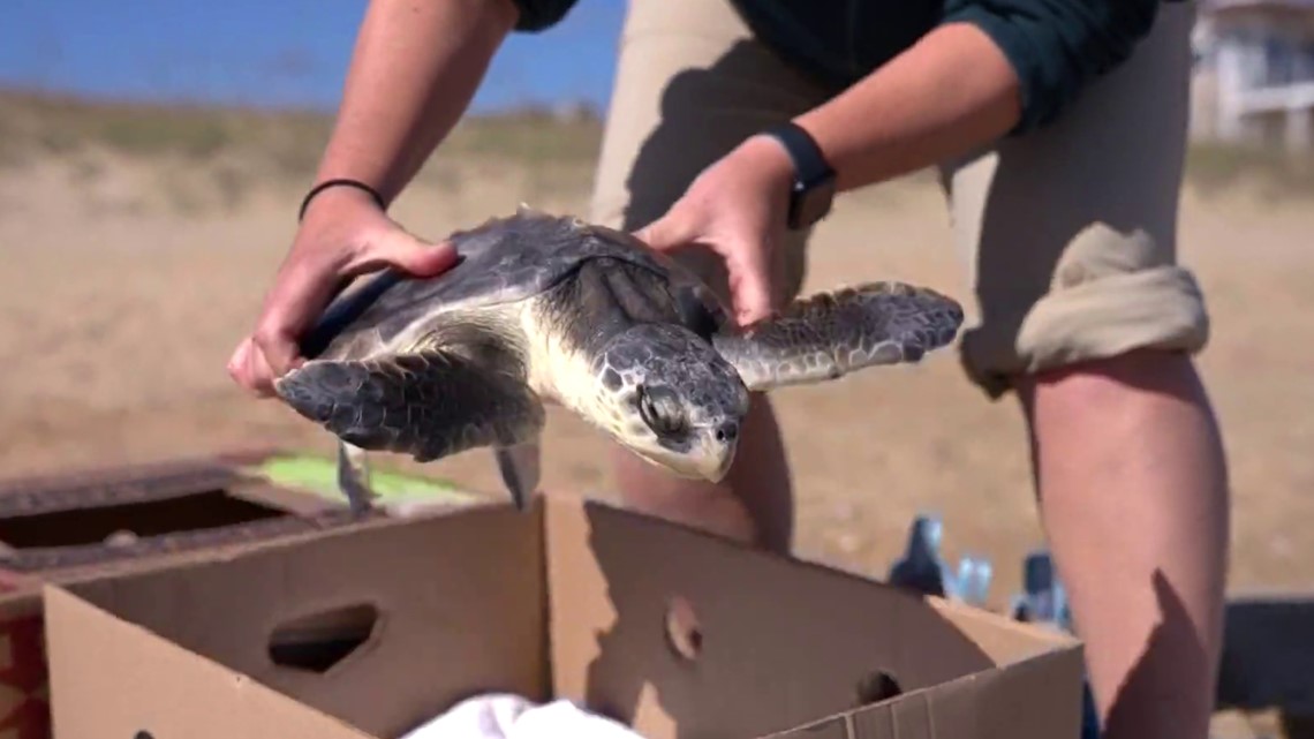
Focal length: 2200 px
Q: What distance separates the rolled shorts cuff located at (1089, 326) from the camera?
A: About 1.49 meters.
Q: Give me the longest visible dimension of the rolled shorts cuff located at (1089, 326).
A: About 0.17 meters.
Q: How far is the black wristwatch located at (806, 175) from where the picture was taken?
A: About 1.42 meters.
